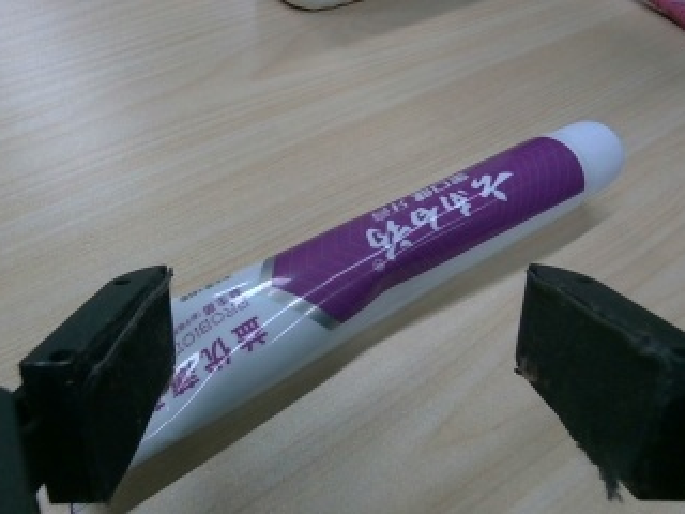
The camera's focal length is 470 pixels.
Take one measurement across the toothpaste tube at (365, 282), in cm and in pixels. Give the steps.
Real size ≈ 3.0 cm
Edges: (334, 228), (384, 315)
Apparent size = √((384 − 334)² + (315 − 228)²) = 100 px
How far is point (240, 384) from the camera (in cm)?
11.9
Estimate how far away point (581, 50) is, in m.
0.255
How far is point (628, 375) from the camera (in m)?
0.066
